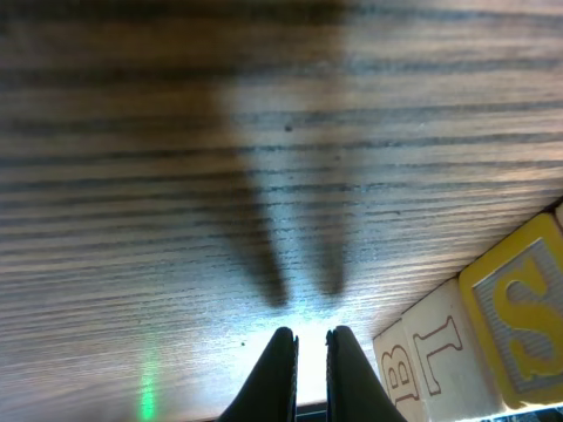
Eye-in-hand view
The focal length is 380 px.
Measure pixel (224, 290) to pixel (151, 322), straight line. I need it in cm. Approx. 2.5 cm.
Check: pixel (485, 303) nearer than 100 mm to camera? Yes.
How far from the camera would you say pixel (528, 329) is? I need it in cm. Approx. 6.8 cm.
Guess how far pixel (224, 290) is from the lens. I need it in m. Approx. 0.079 m.
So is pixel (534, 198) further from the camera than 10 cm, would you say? No.
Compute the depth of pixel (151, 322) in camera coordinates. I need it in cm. Approx. 9.1 cm.
